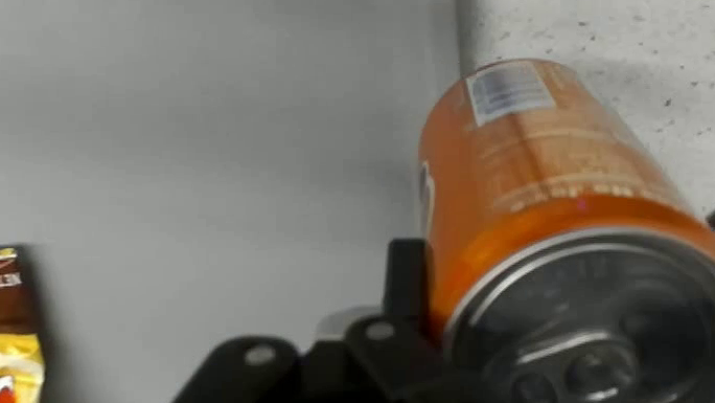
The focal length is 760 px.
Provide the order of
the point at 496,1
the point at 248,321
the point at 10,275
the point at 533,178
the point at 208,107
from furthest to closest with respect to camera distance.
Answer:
the point at 248,321 → the point at 10,275 → the point at 208,107 → the point at 496,1 → the point at 533,178

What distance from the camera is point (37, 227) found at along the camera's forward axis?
29.9 centimetres

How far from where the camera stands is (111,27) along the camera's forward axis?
10.06 inches

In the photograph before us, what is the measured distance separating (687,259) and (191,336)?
0.798 feet

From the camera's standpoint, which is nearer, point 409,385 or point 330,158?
point 409,385

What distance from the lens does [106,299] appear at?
0.317 meters

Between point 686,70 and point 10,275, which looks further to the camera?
point 10,275

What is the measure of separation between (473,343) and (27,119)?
7.95 inches

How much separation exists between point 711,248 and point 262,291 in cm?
21.5

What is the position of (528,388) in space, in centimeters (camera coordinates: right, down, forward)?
(3.1, 3.4, 13.6)

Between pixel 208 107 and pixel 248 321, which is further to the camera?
pixel 248 321

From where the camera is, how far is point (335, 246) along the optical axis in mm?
302

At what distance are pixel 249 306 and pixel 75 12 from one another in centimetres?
13.1

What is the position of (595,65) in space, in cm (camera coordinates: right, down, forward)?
(8.3, -4.8, 26.1)

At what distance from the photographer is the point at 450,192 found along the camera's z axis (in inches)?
6.25

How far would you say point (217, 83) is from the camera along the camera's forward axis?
265mm

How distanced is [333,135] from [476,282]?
0.506ft

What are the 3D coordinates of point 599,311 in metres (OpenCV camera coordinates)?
(0.042, 0.019, 0.131)

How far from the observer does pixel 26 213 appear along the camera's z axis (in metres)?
0.295

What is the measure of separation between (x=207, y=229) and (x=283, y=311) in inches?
1.93

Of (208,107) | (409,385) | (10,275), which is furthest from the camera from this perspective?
(10,275)

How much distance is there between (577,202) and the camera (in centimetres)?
12.8

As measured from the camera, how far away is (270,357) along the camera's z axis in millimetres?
117
